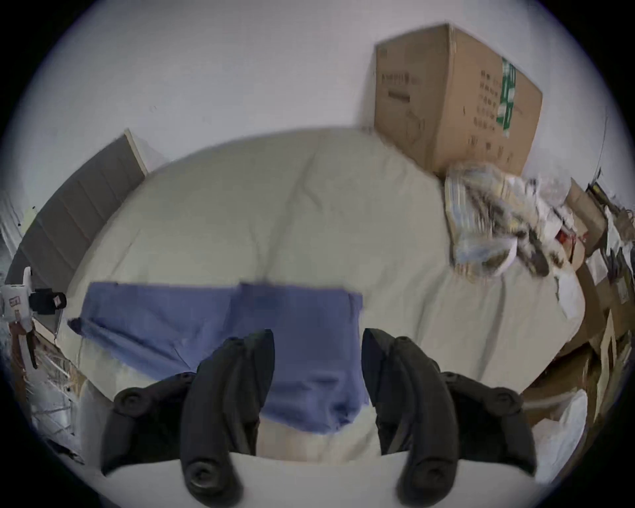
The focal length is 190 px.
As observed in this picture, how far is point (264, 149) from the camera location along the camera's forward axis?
658mm

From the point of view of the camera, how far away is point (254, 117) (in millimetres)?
794

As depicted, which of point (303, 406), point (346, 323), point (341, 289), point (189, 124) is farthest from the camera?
point (189, 124)

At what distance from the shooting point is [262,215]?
383 mm

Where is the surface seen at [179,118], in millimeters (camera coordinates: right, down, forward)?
(-780, -772, 684)

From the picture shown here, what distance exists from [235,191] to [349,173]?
1.032ft

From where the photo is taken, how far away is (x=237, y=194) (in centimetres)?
45.0

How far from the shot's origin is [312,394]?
0.589 feet

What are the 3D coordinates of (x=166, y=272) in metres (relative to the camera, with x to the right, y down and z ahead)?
(-0.307, 0.037, 0.303)

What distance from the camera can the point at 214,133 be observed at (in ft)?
2.678

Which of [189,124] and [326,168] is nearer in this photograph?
[326,168]

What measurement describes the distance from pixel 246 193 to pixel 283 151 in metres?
0.286

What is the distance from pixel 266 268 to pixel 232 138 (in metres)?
0.966

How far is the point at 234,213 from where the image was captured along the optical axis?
396 millimetres

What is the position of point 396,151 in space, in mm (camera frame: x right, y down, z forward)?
(301, -392, 605)

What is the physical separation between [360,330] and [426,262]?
16.8 cm

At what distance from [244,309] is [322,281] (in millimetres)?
123

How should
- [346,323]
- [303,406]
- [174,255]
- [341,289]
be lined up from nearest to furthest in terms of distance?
[303,406] → [346,323] → [341,289] → [174,255]

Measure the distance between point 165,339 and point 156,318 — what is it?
51mm

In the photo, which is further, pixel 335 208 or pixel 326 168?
pixel 326 168

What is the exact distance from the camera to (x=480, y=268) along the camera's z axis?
0.853 feet

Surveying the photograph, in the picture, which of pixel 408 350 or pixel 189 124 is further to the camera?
pixel 189 124

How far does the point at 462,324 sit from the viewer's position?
211 millimetres
